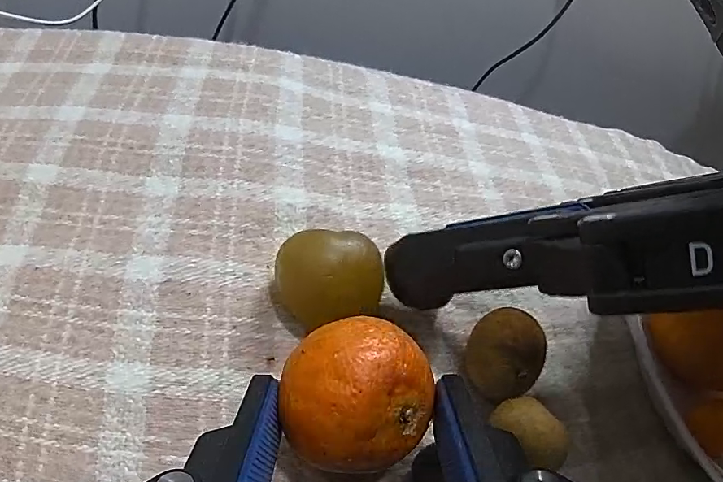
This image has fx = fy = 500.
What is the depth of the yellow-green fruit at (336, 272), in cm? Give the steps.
Real size: about 3.3 cm
Edge pixels: (275, 288), (381, 261)
Size in pixels = sqrt((381 - 275)^2 + (288 - 261)^2) = 109 px
Depth = focal length * real size / size in pixels = 500 * 3.3 / 109 = 15.1 cm
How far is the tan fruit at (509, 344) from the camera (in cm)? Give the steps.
Real size: about 3.0 cm
Edge pixels: (484, 396), (525, 312)
Size in pixels = sqrt((525 - 484)^2 + (396 - 312)^2) = 93 px
Depth = focal length * real size / size in pixels = 500 * 3.0 / 93 = 16.1 cm
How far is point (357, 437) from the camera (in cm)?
10.2
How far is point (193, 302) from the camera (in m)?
0.15
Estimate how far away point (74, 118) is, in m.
0.18
